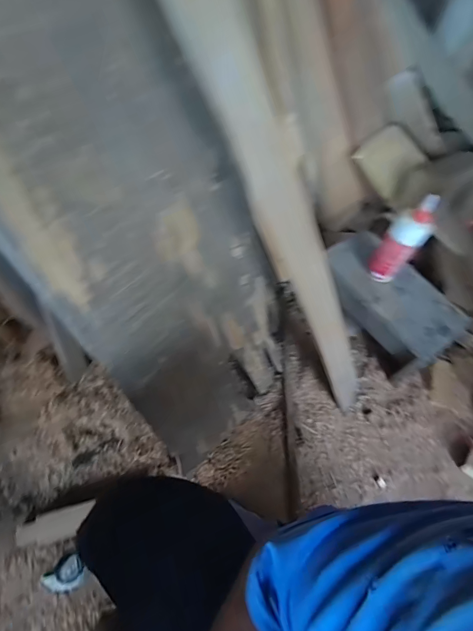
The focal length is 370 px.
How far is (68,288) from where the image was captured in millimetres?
463

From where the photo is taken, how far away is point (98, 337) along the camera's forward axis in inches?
20.09

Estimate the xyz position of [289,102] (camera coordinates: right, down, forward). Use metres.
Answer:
(0.125, -0.507, 0.884)

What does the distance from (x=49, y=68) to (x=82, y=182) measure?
0.113 meters

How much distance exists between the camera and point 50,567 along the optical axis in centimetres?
74.7

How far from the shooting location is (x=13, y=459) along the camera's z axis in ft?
2.701

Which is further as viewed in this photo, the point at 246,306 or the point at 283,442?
the point at 283,442

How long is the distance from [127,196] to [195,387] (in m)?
0.385

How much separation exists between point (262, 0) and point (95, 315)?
73.0cm

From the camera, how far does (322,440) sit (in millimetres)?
885

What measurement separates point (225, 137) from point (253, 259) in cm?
29.5

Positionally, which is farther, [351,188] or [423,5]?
[423,5]

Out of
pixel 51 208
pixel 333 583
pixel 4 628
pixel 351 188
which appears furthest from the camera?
pixel 351 188

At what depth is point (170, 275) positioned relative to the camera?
22.49 inches

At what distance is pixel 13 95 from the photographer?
1.191 ft

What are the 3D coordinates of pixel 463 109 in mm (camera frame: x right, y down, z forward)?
(866, -783, 1417)

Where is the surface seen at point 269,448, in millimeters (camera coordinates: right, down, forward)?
(79, 315, 884)

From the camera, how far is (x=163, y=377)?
2.134 ft

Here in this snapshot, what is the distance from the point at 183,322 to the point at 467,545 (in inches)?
19.88

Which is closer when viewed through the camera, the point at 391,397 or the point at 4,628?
the point at 4,628

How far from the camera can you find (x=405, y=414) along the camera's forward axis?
92.9 centimetres

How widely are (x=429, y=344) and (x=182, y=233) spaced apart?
24.52 inches

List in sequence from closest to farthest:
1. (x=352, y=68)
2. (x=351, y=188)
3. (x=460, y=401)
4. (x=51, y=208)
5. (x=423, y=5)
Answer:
(x=51, y=208) → (x=460, y=401) → (x=352, y=68) → (x=351, y=188) → (x=423, y=5)
